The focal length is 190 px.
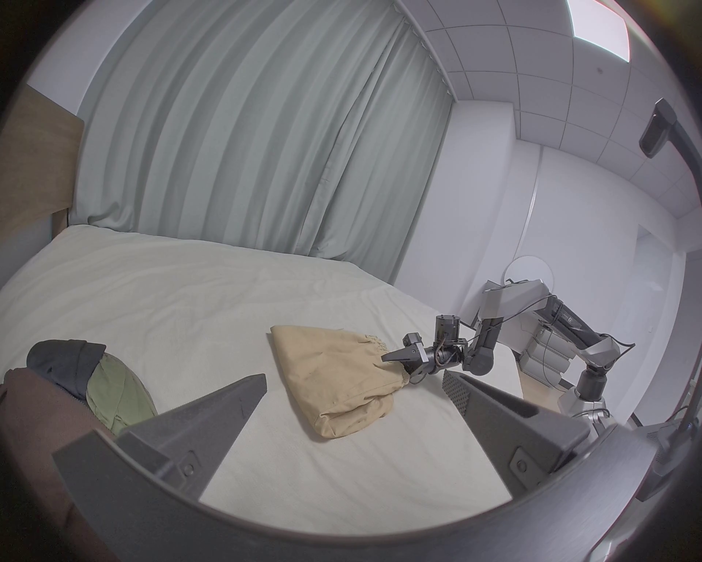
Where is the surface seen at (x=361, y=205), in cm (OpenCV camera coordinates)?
(9.0, -64.2, 152.5)

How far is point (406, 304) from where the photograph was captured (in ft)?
3.49

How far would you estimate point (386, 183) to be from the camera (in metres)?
1.59

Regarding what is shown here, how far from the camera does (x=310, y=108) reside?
895 millimetres

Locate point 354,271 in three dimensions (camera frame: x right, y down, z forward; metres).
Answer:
(0.026, -0.076, 1.431)

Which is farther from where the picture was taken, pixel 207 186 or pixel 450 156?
pixel 450 156

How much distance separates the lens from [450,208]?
6.221ft

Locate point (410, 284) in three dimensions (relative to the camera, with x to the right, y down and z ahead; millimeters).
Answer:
(708, 32, 2185)

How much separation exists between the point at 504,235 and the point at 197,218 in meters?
3.10

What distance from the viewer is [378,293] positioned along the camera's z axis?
1.08 metres

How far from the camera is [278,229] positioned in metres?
1.18

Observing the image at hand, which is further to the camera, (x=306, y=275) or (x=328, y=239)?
(x=328, y=239)

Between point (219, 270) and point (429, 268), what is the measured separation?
2002mm

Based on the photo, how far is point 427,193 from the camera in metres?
2.04

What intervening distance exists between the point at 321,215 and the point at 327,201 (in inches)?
4.09

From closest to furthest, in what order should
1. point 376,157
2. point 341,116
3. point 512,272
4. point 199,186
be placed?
point 199,186 → point 341,116 → point 376,157 → point 512,272

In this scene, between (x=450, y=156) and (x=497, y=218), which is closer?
(x=450, y=156)

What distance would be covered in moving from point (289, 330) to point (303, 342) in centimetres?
4.5

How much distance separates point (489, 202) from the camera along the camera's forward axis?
165.1 cm

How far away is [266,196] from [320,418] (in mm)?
1124

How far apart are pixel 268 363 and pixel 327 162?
1.27 meters

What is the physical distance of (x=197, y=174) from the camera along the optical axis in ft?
2.29

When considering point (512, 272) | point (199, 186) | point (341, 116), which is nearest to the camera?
point (199, 186)
